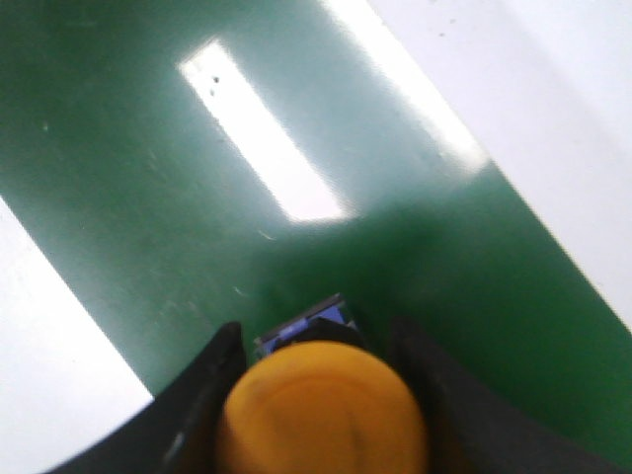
Q1. which is deeper the spot at (362, 380) or the spot at (361, 125)
A1. spot at (361, 125)

Q2. Does the spot at (497, 312) lie beyond 9 centimetres of the camera? (Y/N)
A2. Y

Q3. Range to the spot at (223, 106)? Report lengths in centimetres. Roughly is fine. Number only.
A3. 18

Q4. Need depth of the spot at (102, 290) from the camera. Report lengths in centimetres. Roughly is fine. Number only.
A4. 18

Q5. Estimate depth: the spot at (254, 180). Report lengths in centimetres. Roughly is fine. Number only.
A5. 18

